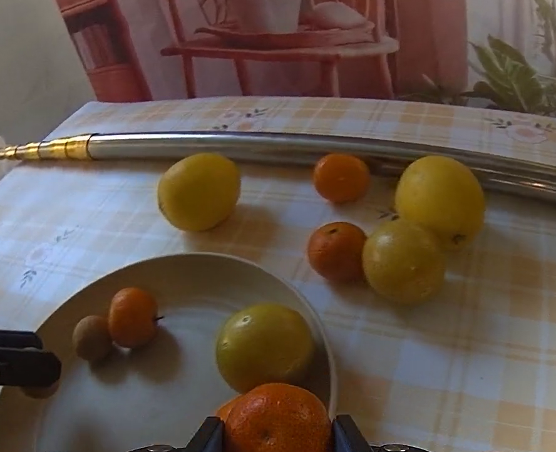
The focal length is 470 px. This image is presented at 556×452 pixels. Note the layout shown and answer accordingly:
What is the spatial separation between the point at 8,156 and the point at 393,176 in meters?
0.499

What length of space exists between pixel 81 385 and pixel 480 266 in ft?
0.839

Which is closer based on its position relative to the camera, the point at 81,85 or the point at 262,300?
the point at 262,300

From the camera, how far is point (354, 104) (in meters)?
0.465

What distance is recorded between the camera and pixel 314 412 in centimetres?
12.5

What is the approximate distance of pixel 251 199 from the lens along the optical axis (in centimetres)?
36.6

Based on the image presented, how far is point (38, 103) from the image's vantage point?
1.210 metres

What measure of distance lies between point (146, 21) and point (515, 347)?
88.8 cm

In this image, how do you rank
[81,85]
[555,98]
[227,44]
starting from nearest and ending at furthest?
1. [555,98]
2. [227,44]
3. [81,85]

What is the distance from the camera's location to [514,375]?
0.209m

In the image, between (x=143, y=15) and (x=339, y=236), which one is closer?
(x=339, y=236)

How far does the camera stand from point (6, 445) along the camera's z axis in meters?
0.211

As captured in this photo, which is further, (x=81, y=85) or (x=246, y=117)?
(x=81, y=85)

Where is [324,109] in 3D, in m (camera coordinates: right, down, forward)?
(0.046, -0.119, 0.464)

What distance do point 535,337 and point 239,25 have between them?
2.419 feet

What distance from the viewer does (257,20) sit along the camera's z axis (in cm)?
76.9

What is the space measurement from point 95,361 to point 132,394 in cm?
4.1

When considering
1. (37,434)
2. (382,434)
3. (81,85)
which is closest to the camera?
(382,434)

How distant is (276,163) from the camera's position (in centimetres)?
38.5

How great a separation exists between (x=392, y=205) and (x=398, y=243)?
0.094 m

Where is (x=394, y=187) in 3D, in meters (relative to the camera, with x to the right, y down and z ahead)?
(0.087, -0.031, 0.344)

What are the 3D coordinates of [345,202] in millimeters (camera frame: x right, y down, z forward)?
(49, -18, 339)

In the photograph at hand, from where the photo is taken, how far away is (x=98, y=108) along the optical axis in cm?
63.3
